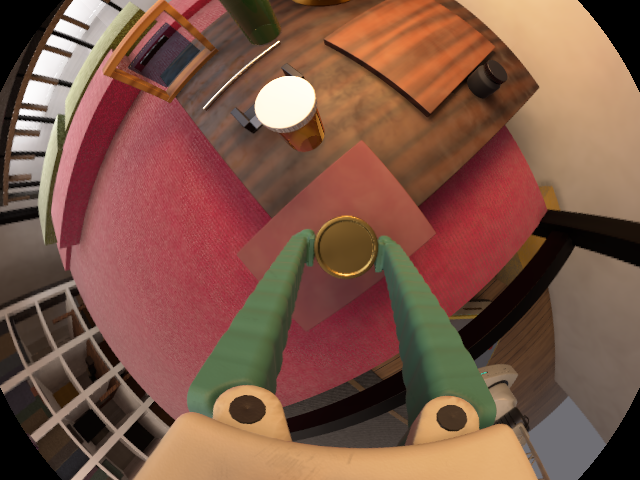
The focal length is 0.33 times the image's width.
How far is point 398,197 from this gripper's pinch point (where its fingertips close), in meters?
0.124

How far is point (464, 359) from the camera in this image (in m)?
0.060

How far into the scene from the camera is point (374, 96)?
32.0cm

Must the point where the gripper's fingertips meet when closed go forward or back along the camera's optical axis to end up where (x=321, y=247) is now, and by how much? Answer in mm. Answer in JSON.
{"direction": "back", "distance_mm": 37}

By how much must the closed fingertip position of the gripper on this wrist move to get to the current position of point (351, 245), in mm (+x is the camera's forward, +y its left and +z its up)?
(-41, -3, 7)

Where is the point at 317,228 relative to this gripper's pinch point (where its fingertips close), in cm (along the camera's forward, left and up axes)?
(4.5, 4.0, 3.3)

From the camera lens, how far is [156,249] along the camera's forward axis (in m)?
0.591

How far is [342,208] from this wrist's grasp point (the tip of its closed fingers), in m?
0.073

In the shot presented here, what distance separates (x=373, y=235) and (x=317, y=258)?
2.95 inches

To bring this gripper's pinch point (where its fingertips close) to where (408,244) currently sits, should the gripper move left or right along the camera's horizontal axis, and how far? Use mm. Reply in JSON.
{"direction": "right", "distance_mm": 111}

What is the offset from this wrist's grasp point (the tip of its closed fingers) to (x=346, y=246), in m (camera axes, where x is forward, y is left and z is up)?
(-0.041, 0.003, 0.006)

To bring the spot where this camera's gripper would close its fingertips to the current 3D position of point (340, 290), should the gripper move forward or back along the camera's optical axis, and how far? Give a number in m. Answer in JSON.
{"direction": "forward", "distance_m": 0.059}

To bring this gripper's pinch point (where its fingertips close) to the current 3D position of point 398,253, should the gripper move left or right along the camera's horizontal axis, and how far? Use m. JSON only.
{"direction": "right", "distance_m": 0.052}

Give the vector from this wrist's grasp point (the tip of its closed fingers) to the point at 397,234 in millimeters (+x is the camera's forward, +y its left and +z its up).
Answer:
(31, -91, 23)

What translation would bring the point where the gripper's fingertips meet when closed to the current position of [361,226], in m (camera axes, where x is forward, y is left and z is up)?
(-0.047, -0.014, 0.030)

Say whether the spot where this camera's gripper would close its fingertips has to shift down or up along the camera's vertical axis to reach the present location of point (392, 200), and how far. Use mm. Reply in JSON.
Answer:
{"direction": "up", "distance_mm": 77}

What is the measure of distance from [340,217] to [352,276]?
0.076m

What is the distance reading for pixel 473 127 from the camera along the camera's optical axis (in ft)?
0.990

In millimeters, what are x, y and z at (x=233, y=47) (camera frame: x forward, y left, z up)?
(325, 205, 456)

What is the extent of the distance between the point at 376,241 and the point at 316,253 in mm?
76
